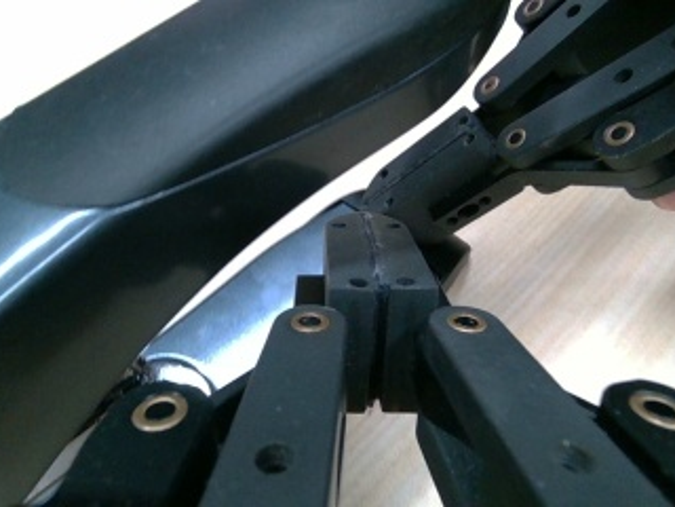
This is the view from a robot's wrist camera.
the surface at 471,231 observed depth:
16.9 cm.
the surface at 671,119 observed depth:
8.2 cm.
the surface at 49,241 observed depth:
6.7 cm.
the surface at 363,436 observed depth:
12.5 cm.
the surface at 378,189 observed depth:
14.4 cm.
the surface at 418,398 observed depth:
8.3 cm.
